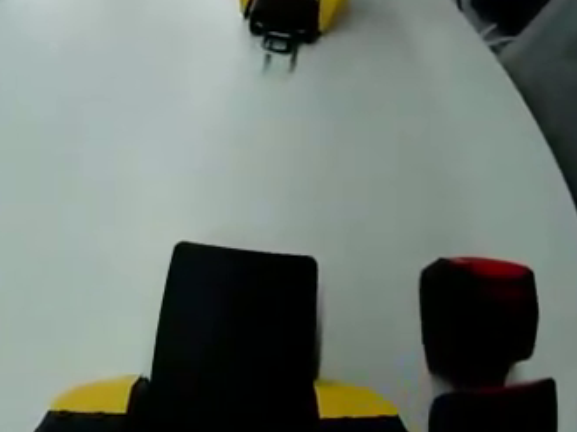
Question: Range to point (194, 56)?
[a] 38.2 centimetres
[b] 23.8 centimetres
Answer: [b] 23.8 centimetres

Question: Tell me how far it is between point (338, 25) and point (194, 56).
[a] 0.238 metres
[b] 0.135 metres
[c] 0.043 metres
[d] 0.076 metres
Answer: [b] 0.135 metres

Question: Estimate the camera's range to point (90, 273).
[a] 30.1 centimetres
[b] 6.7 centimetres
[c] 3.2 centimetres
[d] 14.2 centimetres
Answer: [d] 14.2 centimetres

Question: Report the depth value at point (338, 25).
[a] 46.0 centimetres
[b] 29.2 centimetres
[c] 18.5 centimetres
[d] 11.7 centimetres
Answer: [b] 29.2 centimetres

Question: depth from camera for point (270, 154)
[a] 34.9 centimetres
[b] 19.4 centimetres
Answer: [b] 19.4 centimetres

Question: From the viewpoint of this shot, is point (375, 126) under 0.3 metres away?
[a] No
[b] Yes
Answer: [b] Yes

